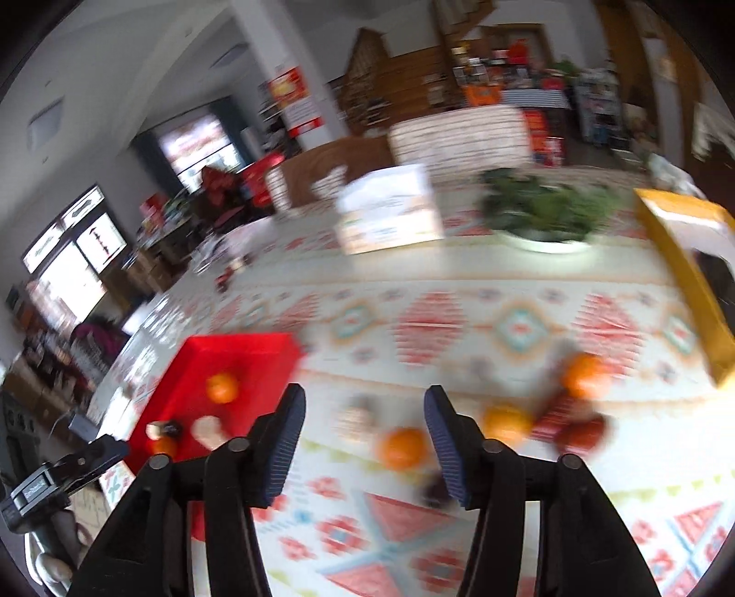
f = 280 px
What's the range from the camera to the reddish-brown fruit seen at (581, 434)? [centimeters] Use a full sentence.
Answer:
The distance from the camera to the reddish-brown fruit seen at (581, 434) is 12.5 cm.
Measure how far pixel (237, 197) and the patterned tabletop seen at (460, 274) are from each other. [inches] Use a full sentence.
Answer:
Going straight from pixel (237, 197) to the patterned tabletop seen at (460, 274) covers 150.9 in.
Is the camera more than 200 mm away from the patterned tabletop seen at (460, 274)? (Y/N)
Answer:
Y
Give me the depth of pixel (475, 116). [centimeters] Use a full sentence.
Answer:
The camera is separated from pixel (475, 116) by 61.5 cm.
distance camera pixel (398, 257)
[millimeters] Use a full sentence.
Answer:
The camera is separated from pixel (398, 257) by 385 mm.
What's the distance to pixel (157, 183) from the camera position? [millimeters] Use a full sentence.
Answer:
Pixel (157, 183) has a depth from the camera of 3961 mm.
